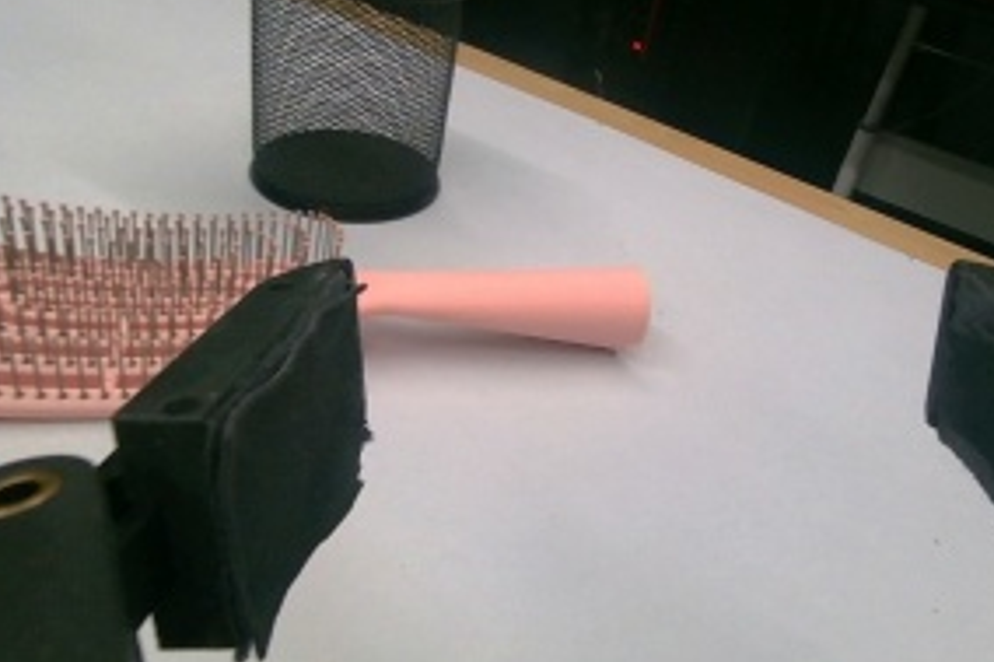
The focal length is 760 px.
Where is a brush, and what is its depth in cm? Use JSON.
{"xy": [103, 295], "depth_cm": 21.9}
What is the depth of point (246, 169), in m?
0.336
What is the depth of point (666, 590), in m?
0.193
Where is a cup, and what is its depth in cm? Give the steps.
Location: (351, 75)
Endpoints: (255, 68), (450, 90)
Apparent span = √((450 - 255)² + (90 - 68)²) = 196 px
Real span ≈ 7.6 cm
Depth = focal length · real span / apparent span = 760 · 7.6 / 196 = 29.5 cm
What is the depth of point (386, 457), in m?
0.213
